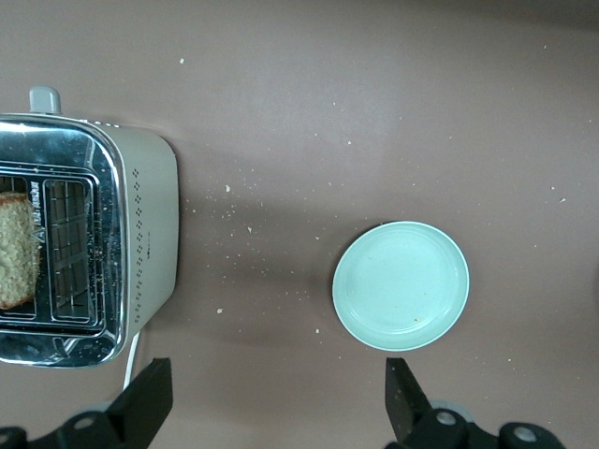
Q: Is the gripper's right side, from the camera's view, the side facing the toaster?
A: no
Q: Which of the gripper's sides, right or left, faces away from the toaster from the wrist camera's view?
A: right
